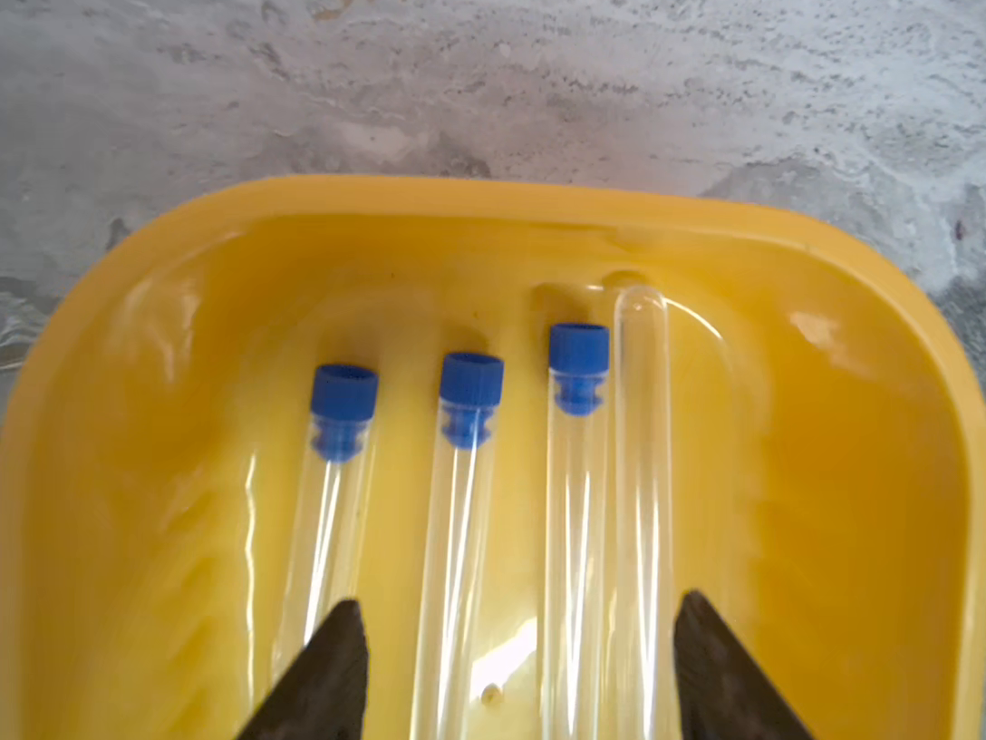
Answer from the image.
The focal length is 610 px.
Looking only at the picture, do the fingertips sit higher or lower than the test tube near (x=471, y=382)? Lower.
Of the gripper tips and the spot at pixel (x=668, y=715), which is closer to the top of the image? The gripper tips.
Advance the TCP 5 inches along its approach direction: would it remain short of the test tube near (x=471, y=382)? No.
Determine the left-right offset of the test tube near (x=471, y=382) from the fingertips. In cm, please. Left by 1.2 centimetres.
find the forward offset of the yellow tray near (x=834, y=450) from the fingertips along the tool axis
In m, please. 0.043 metres.
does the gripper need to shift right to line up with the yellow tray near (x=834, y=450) Yes.
